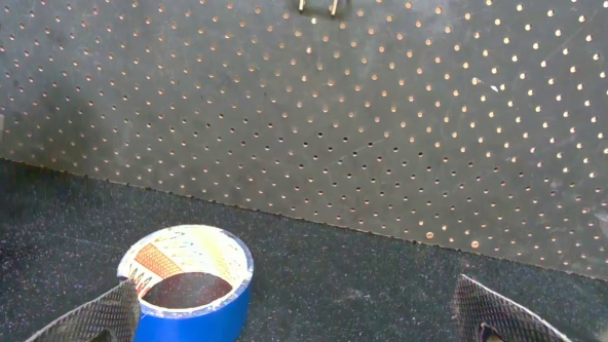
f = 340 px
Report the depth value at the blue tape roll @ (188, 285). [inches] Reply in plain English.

The depth of the blue tape roll @ (188, 285) is 11.0 in.

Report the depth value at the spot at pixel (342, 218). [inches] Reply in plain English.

The depth of the spot at pixel (342, 218) is 14.9 in.

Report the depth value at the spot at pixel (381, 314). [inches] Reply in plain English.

The depth of the spot at pixel (381, 314) is 11.3 in.

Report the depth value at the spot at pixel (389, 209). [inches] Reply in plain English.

The depth of the spot at pixel (389, 209) is 14.5 in.

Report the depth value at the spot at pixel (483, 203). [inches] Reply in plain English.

The depth of the spot at pixel (483, 203) is 14.0 in.

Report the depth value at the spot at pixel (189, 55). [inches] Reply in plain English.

The depth of the spot at pixel (189, 55) is 12.7 in.

